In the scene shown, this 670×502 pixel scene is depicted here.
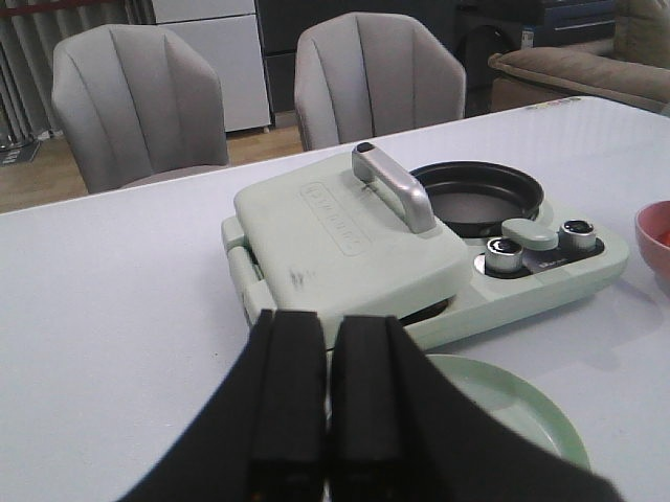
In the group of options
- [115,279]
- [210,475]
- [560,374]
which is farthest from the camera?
[115,279]

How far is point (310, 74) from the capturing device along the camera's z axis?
1.338 m

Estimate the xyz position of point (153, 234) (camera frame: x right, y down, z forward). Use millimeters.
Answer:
(-254, 10, 718)

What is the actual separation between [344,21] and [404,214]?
1101mm

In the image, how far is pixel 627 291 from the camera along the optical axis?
0.531m

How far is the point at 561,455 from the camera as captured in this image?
0.364 meters

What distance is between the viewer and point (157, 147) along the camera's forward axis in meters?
1.701

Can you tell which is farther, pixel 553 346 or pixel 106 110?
pixel 106 110

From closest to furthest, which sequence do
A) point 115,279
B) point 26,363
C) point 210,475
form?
1. point 210,475
2. point 26,363
3. point 115,279

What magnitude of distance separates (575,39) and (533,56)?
409 mm

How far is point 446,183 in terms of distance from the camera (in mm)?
655

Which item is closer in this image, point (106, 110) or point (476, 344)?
point (476, 344)

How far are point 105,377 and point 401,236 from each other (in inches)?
11.96

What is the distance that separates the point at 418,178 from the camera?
0.645 m

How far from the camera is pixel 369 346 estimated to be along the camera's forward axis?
0.335 feet

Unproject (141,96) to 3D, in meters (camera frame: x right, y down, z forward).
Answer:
(-0.613, -0.414, 1.633)

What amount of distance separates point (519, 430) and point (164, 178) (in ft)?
4.880

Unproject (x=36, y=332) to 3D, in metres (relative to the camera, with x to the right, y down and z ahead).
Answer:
(-0.317, 0.110, 0.547)

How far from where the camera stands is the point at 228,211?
76.1 cm

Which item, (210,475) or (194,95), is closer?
(210,475)

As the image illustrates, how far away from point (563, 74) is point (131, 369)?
63.41 inches

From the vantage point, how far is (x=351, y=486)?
0.078 meters

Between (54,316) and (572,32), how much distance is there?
82.91 inches
